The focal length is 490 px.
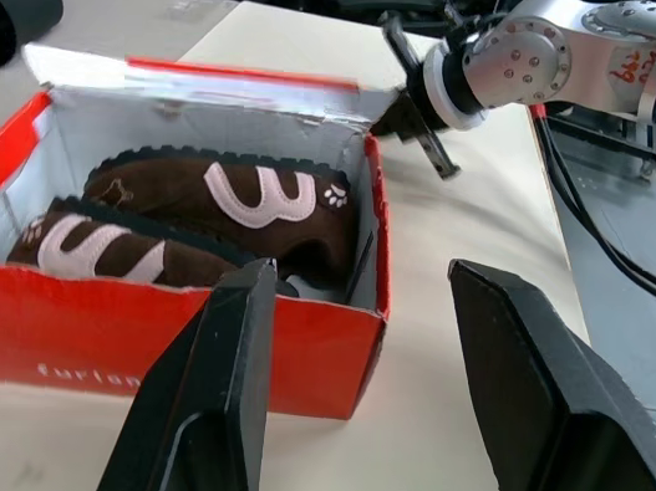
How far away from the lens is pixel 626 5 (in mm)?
275

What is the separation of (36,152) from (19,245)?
67 mm

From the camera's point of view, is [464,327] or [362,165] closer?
[464,327]

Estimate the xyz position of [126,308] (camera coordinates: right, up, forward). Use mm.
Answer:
(-77, -24, 185)

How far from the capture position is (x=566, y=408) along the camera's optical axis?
0.201 feet

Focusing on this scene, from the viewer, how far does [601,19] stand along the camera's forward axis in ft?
0.901

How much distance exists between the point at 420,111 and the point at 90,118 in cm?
20.8

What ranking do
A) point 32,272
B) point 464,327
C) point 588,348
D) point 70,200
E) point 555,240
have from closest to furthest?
point 588,348 < point 464,327 < point 32,272 < point 70,200 < point 555,240

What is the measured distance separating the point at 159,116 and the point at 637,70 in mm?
264

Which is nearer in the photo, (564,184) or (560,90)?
(560,90)

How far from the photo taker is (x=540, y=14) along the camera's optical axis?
28.1 cm

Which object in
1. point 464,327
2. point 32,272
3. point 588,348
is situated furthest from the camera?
point 32,272

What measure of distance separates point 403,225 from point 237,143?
0.440 feet

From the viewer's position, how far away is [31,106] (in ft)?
0.839

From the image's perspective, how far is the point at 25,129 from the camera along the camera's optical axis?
0.825ft

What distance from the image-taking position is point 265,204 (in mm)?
250

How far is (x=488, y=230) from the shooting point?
361 mm

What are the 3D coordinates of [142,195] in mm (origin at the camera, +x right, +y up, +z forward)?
(-96, 26, 252)

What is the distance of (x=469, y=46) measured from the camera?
1.025ft

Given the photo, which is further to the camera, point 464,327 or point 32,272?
point 32,272

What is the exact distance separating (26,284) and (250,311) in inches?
5.65

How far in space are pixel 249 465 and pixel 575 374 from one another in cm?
4.5

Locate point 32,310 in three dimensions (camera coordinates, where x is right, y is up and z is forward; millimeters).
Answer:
(-114, -25, 187)
